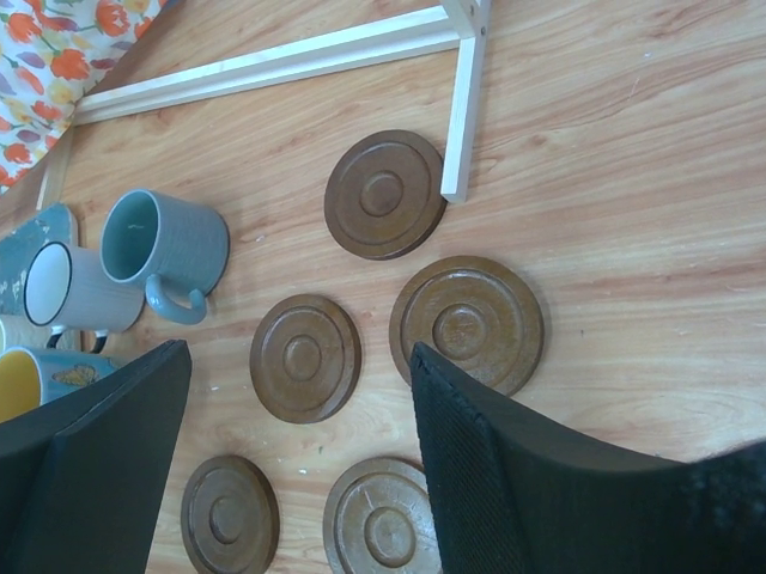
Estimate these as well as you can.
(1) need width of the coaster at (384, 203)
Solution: 108 millimeters
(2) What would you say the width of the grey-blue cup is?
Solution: 125 millimeters
